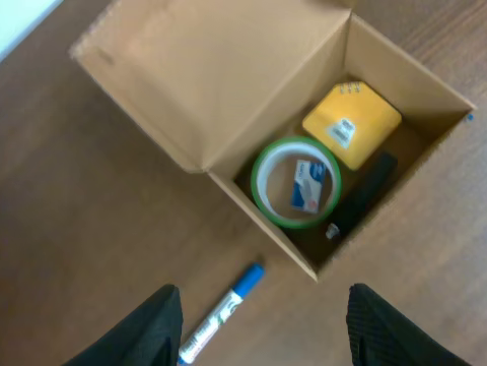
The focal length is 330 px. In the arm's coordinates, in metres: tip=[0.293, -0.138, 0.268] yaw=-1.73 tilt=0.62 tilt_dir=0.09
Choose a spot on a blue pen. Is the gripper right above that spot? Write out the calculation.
Blue pen: pixel (219, 315)
Where the gripper would land: (306, 254)
Error right in the picture: about -0.098 m
Error up in the picture: about -0.071 m
Picture right, in the arm's axes = (cos(yaw), sin(yaw)) = (cos(-1.73), sin(-1.73)) = (-0.159, -0.987)
Picture up, in the arm's axes = (-sin(yaw), cos(yaw)) = (0.987, -0.159)
Move = error right * picture right + error up * picture up = -0.098 * (-0.159, -0.987) + (-0.071) * (0.987, -0.159) = (-0.054, 0.108) m
New position = tip + move = (0.293, -0.138) + (-0.054, 0.108) = (0.239, -0.030) m
Distance to move = sqrt((-0.054)^2 + 0.108^2) = 0.121 m
Lined up (within 0.02 m)? 0.121 >= 0.02, so no
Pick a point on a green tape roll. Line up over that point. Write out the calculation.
Green tape roll: pixel (289, 146)
Where the gripper would land: (306, 254)
Error right in the picture: about -0.018 m
Error up in the picture: about 0.106 m
Picture right, in the arm's axes = (cos(yaw), sin(yaw)) = (cos(-1.73), sin(-1.73)) = (-0.159, -0.987)
Picture up, in the arm's axes = (-sin(yaw), cos(yaw)) = (0.987, -0.159)
Move = error right * picture right + error up * picture up = -0.018 * (-0.159, -0.987) + 0.106 * (0.987, -0.159) = (0.107, 0.001) m
New position = tip + move = (0.293, -0.138) + (0.107, 0.001) = (0.400, -0.137) m
Distance to move = sqrt(0.107^2 + 0.001^2) = 0.107 m
Lined up before the move (within 0.02 m)? 0.107 >= 0.02, so no
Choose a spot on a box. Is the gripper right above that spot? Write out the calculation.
Box: pixel (217, 69)
Where the gripper would land: (306, 254)
Error right in the picture: about -0.076 m
Error up in the picture: about 0.162 m
Picture right, in the arm's axes = (cos(yaw), sin(yaw)) = (cos(-1.73), sin(-1.73)) = (-0.159, -0.987)
Picture up, in the arm's axes = (-sin(yaw), cos(yaw)) = (0.987, -0.159)
Move = error right * picture right + error up * picture up = -0.076 * (-0.159, -0.987) + 0.162 * (0.987, -0.159) = (0.172, 0.049) m
New position = tip + move = (0.293, -0.138) + (0.172, 0.049) = (0.465, -0.089) m
Distance to move = sqrt(0.172^2 + 0.049^2) = 0.179 m
Lined up (within 0.02 m)? 0.179 >= 0.02, so no
